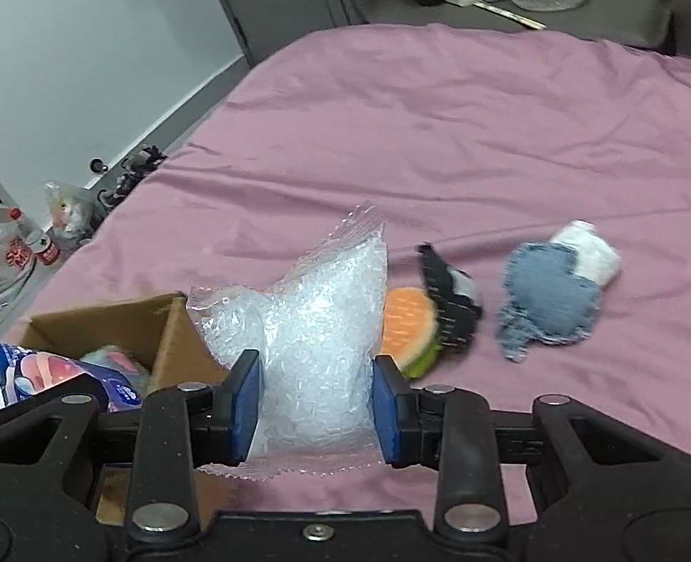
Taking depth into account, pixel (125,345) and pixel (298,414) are 0.24 m apart.
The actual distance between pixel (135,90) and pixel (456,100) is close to 1.21 m.
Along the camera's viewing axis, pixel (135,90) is 1.37 m out.
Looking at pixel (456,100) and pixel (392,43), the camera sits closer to pixel (456,100).
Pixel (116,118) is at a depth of 1.36 m.
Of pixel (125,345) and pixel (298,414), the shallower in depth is pixel (298,414).
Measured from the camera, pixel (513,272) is 0.29 m away.
